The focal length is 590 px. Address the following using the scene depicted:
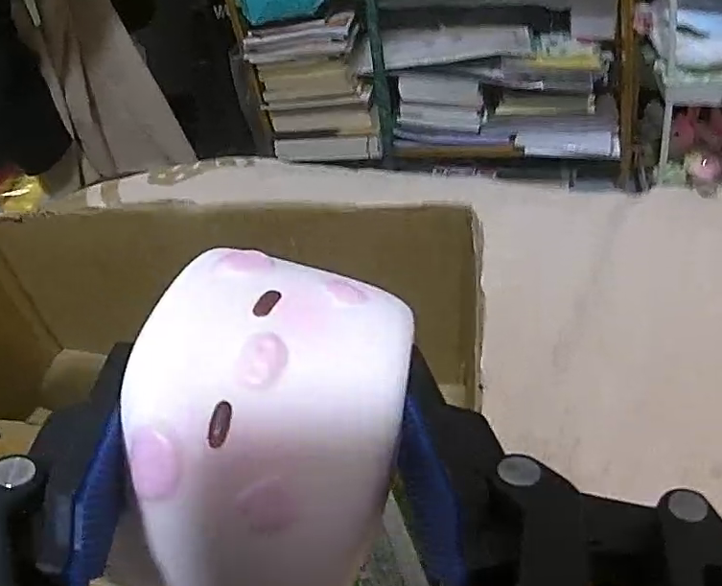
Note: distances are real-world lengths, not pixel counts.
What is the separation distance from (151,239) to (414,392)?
0.18m

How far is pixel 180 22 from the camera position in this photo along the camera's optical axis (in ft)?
3.33

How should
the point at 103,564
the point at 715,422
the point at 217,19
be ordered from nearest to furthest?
the point at 103,564 < the point at 715,422 < the point at 217,19

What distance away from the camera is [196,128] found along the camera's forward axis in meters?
1.09

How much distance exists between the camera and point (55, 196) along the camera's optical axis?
1.01 meters

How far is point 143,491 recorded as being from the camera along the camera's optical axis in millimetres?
89

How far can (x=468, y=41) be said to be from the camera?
932 millimetres

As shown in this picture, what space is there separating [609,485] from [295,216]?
0.18 metres

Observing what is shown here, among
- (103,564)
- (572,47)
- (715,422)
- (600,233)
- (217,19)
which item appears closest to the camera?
(103,564)

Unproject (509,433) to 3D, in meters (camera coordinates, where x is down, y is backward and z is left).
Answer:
(0.067, -0.269, -0.071)

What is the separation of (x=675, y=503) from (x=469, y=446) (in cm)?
3.4

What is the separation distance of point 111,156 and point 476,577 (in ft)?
3.77

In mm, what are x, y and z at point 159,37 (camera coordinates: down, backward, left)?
(-481, -999, 375)

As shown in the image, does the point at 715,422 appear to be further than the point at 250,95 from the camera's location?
No

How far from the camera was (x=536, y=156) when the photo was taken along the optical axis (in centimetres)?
102.3

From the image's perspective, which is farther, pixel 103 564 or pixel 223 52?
pixel 223 52

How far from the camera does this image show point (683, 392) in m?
0.26

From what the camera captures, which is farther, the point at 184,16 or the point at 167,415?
the point at 184,16

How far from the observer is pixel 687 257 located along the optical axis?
0.33 metres

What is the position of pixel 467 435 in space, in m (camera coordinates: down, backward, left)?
(0.023, -0.093, -0.017)

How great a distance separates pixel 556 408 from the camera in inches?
10.81

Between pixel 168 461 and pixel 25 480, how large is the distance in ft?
0.08

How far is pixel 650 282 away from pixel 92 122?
1004mm
